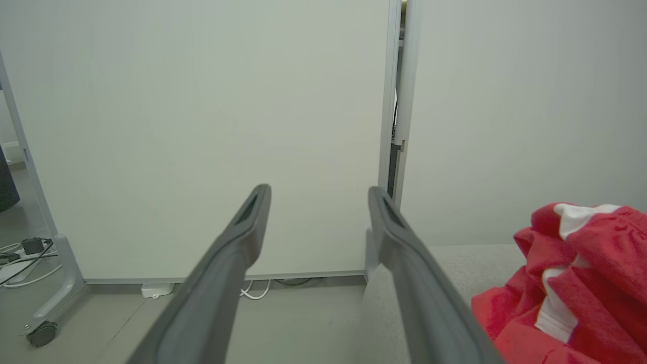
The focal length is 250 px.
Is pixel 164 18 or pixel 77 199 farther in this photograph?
pixel 77 199

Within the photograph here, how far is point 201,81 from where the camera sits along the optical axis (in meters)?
0.608

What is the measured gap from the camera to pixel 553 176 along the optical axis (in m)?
0.734

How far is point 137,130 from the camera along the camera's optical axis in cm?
63.6

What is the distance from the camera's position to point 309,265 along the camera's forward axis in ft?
2.617

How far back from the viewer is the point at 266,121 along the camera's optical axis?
2.121 feet

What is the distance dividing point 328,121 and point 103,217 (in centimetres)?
71.4

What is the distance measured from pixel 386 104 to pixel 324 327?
25.34 inches

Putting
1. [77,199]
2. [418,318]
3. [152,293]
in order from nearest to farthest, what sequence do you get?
[418,318] → [77,199] → [152,293]

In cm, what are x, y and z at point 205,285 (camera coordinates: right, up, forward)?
(-3.0, -2.7, 6.3)

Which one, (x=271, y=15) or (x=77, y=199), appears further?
(x=77, y=199)

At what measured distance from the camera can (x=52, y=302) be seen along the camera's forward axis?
677 millimetres

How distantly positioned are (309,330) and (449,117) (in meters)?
0.708

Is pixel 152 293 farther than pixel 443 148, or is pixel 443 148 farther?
pixel 152 293

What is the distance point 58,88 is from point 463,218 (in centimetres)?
118.2

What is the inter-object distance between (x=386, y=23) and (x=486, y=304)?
1.985 ft

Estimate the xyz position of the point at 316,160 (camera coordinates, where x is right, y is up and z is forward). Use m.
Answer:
(-0.015, 0.055, 0.687)

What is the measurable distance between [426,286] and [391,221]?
26mm

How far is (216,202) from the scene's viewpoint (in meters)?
0.711

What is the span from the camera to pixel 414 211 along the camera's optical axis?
755mm

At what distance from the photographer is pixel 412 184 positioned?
2.378 ft

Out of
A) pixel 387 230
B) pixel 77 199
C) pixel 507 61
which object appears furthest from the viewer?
pixel 77 199

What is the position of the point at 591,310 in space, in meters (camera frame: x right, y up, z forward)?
(0.211, -0.102, 0.178)
